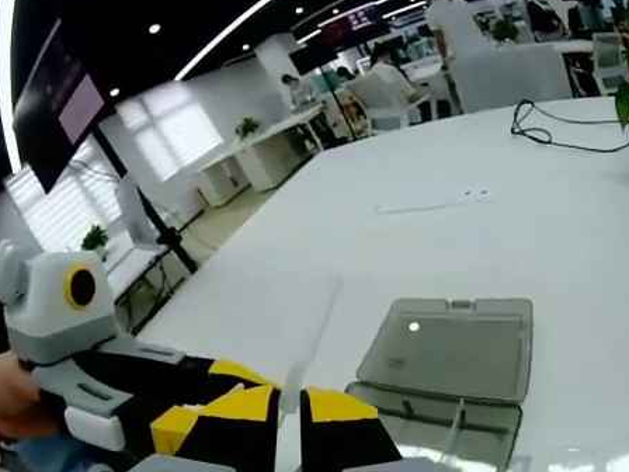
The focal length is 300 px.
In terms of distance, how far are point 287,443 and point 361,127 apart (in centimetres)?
401.8

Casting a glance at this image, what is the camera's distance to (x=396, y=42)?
17.503ft

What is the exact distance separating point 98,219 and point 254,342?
4.880 metres

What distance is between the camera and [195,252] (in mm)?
3463

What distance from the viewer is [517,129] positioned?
0.614m

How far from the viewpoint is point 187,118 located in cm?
506.7

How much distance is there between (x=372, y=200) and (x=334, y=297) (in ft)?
0.965

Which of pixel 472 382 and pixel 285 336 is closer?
pixel 472 382

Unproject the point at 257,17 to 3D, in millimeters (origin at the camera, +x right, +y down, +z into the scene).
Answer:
(-936, -4081, 4354)

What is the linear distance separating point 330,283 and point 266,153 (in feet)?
12.343

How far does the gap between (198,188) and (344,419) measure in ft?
17.989

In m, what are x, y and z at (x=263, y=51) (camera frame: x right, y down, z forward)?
(-0.979, -3.902, 5.315)

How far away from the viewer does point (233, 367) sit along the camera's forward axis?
0.168m

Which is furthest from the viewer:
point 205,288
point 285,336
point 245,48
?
point 245,48

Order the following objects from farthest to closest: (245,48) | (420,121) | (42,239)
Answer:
(245,48) → (42,239) → (420,121)

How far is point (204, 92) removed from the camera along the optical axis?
5.333 m

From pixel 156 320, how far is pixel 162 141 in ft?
16.716

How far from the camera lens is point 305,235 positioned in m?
0.666

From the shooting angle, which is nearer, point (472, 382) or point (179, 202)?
point (472, 382)

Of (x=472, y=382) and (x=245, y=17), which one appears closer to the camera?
(x=472, y=382)

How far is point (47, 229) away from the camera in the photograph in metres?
3.282

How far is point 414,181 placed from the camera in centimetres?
63.5

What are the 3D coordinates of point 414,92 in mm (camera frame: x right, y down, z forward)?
(740, -1044, 1892)
